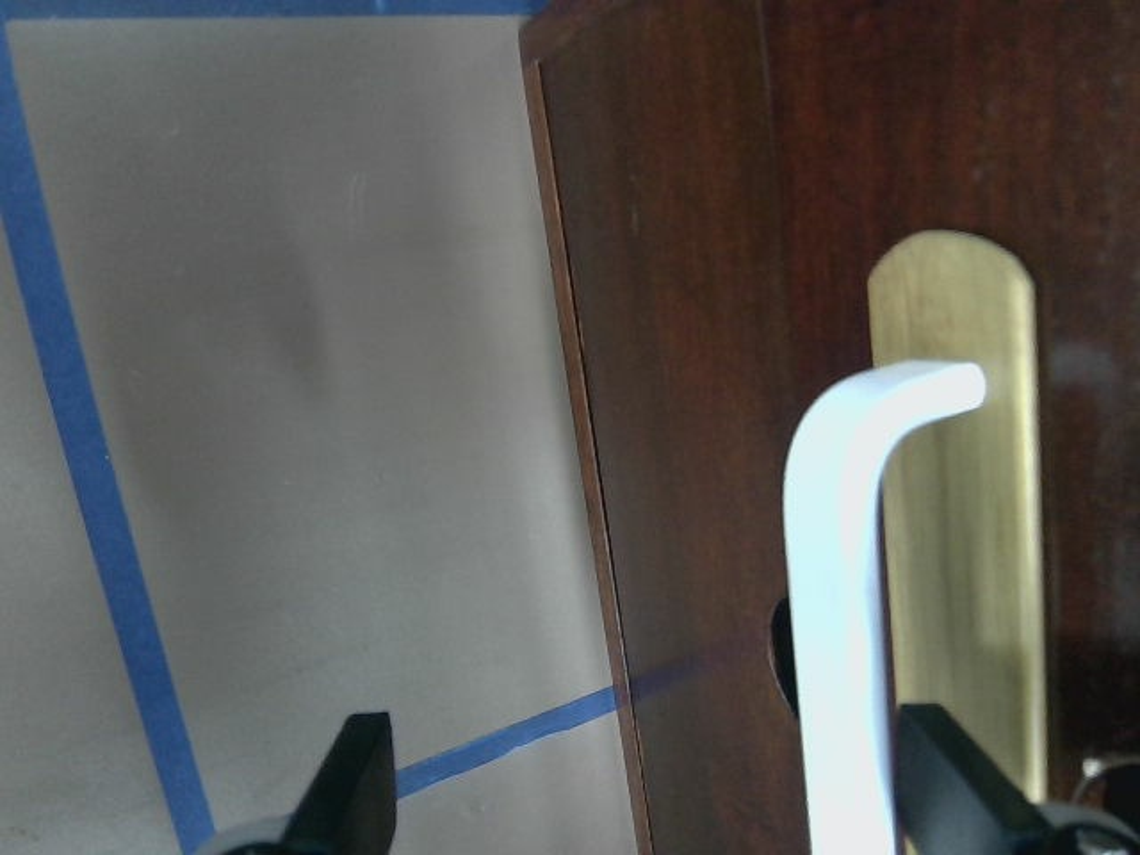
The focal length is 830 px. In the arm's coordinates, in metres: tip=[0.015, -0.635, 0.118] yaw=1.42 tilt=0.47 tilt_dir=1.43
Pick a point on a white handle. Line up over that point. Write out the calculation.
White handle: pixel (838, 586)
Going straight down, the gripper lands at: (445, 573)
Gap right in the image ≈ 0.014 m
Gap up in the image ≈ 0.035 m
Image right, in the arm's axes = (cos(yaw), sin(yaw)) = (cos(1.42), sin(1.42)) = (0.150, 0.989)
Image up, in the arm's axes = (-sin(yaw), cos(yaw)) = (-0.989, 0.150)
Move = gap right * image right + gap up * image up = 0.014 * (0.150, 0.989) + 0.035 * (-0.989, 0.150) = (-0.033, 0.019) m
New position = tip + move = (0.015, -0.635) + (-0.033, 0.019) = (-0.018, -0.616) m
Length of the move = sqrt((-0.033)^2 + 0.019^2) = 0.038 m
Lined up to begin with (within 0.02 m)? 0.038 >= 0.02, so no
